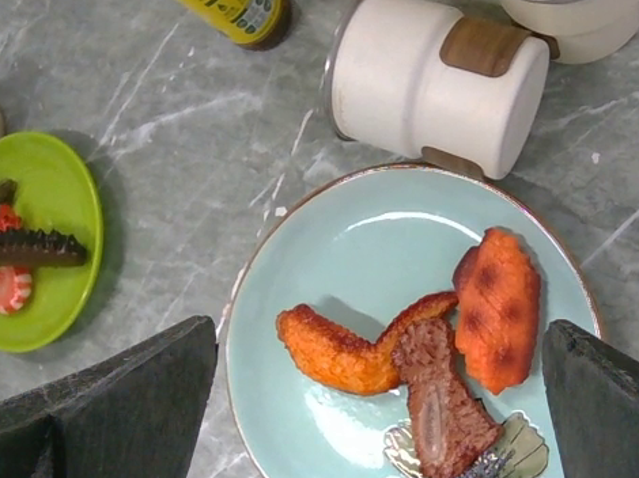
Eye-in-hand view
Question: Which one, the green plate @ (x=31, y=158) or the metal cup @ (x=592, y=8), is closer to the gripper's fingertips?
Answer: metal cup

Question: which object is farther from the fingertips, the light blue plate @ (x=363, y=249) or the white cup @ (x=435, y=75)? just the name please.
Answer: light blue plate

